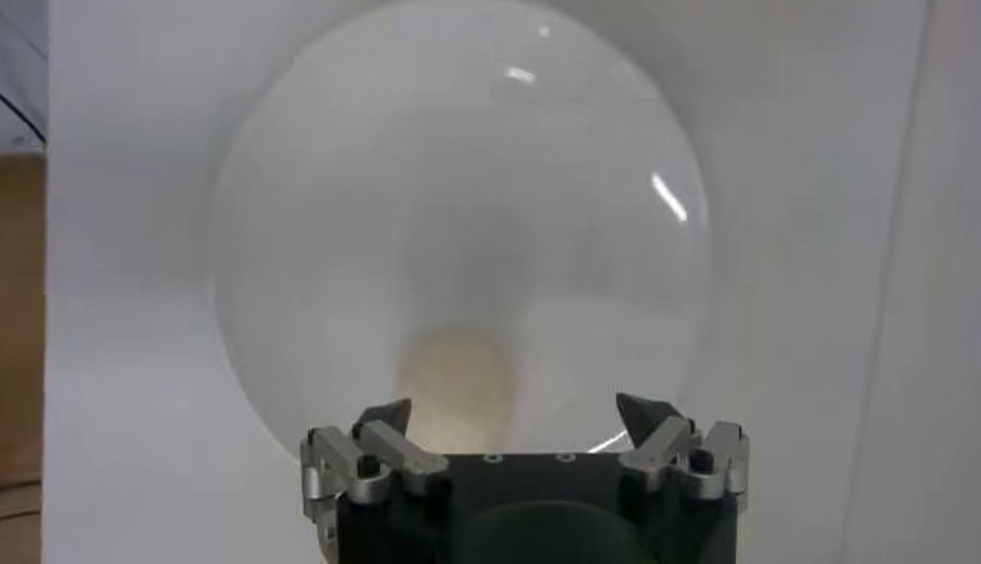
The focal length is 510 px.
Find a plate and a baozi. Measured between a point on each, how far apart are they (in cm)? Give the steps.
Plate: at (460, 200), depth ≈ 31.7 cm
Baozi: at (456, 376), depth ≈ 32.9 cm
Difference in the image plane ≈ 11.2 cm
Depth difference = 32.9 - 31.7 = 1.2 cm
Total distance = √(difference in the image plane² + depth difference²) = √(11.2² + 1.2²) = 11.3 cm
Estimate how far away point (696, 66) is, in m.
0.355
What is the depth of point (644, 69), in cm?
34.5
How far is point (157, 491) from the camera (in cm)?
29.2
